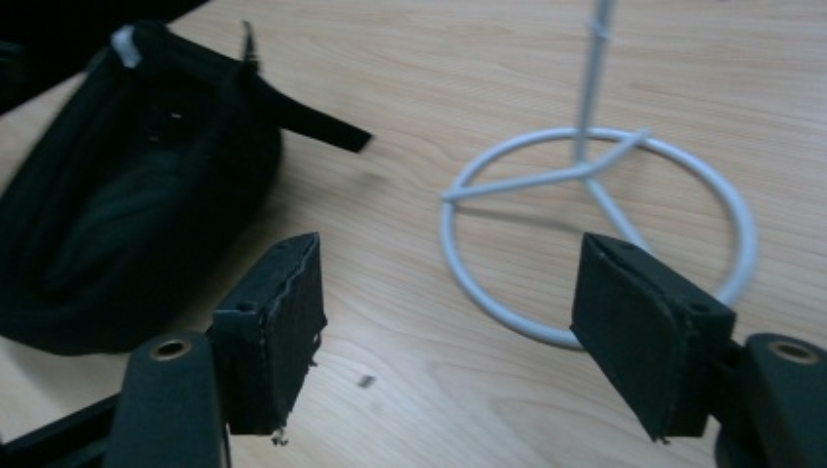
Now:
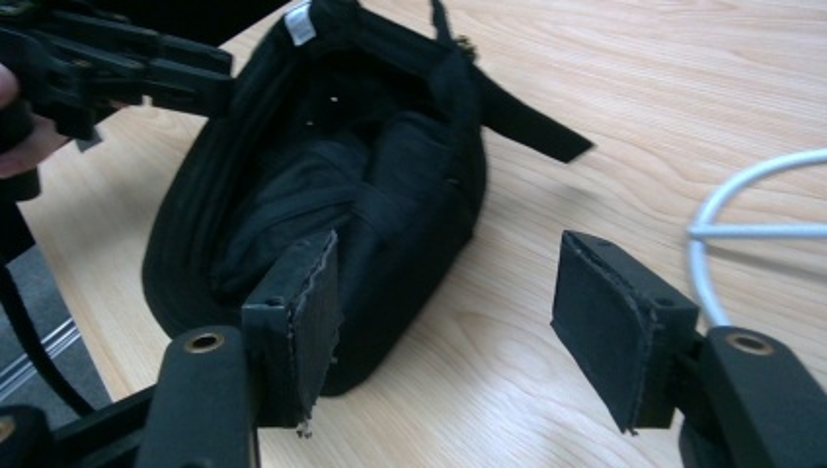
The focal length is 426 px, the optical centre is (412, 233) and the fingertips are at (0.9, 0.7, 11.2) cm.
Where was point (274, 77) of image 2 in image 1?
[109, 96]
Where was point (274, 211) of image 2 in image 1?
[103, 213]
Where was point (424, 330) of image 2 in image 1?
[220, 289]
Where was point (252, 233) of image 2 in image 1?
[80, 233]
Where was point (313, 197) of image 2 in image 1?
[142, 199]
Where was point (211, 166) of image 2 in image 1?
[45, 179]
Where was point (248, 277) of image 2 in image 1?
[76, 275]
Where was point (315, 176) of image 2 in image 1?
[146, 181]
